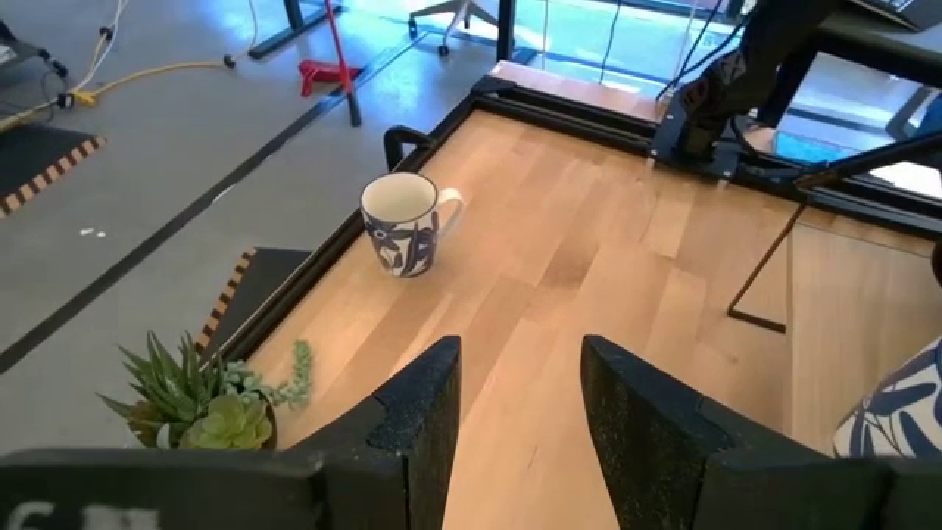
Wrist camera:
Q1. For the mug to have a smaller x coordinate than the spiky green plant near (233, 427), which way must the x-axis increase across the image: left or right?
A1. left

Q2. Someone meant to say 'the right one' of the mug and the spiky green plant, as the camera sees them, but said 'the left one' by mistake. Which did they intend, the spiky green plant or the mug?
A2. the mug

